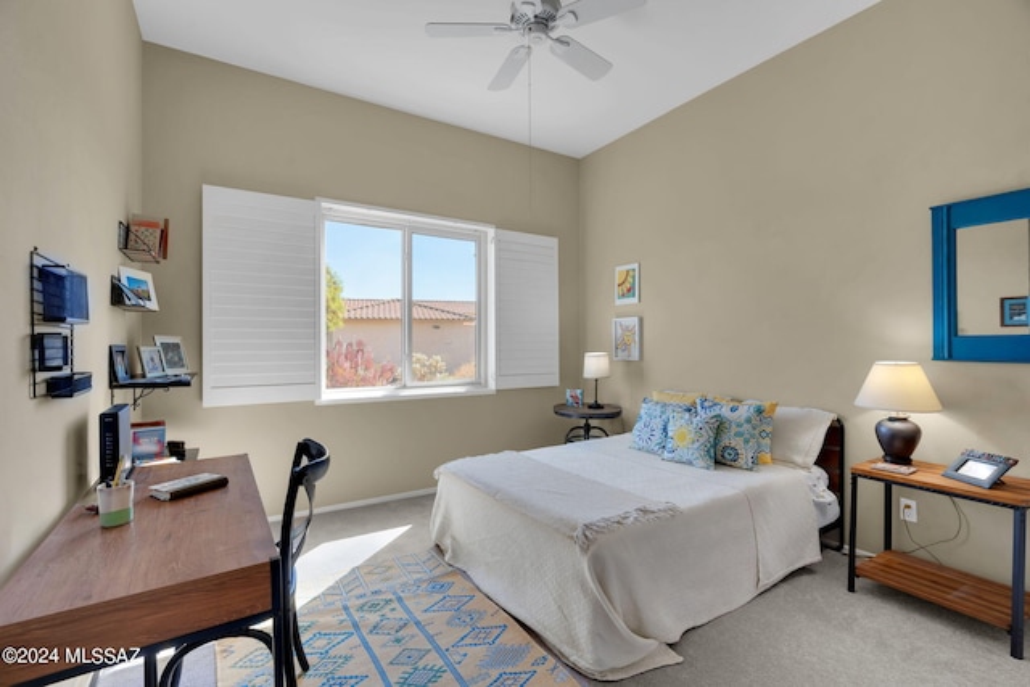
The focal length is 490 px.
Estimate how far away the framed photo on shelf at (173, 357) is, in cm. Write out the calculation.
Opposite edges: (166, 335), (177, 375)
Real size: about 24.0 cm
Size in the image = sqrt((177 - 166)^2 + (375 - 335)^2) = 41 px
Depth = focal length * real size / size in the image = 490 * 24.0 / 41 = 286.8 cm
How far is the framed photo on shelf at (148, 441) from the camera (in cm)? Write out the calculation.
Opposite edges: (148, 421), (148, 461)
Real size: about 19.7 cm
Size in the image = 461 - 421 = 40 px
Depth = focal length * real size / size in the image = 490 * 19.7 / 40 = 241.3 cm
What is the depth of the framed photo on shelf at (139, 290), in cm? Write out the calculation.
Opposite edges: (118, 266), (159, 310)
Real size: about 31.0 cm
Size in the image = sqrt((159 - 118)^2 + (310 - 266)^2) = 60 px
Depth = focal length * real size / size in the image = 490 * 31.0 / 60 = 253.2 cm
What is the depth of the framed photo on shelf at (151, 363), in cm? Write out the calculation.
Opposite edges: (148, 345), (154, 378)
Real size: about 17.7 cm
Size in the image = sqrt((154 - 148)^2 + (378 - 345)^2) = 34 px
Depth = focal length * real size / size in the image = 490 * 17.7 / 34 = 255.1 cm
